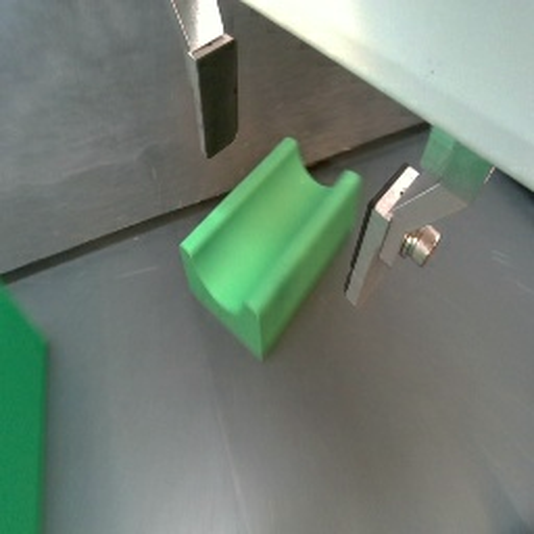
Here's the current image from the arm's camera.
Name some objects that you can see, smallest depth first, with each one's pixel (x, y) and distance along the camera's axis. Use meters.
- green plastic block: [455, 165]; 0.088 m
- green plastic block: [21, 347]; 0.169 m
- green plastic block: [257, 257]; 0.200 m

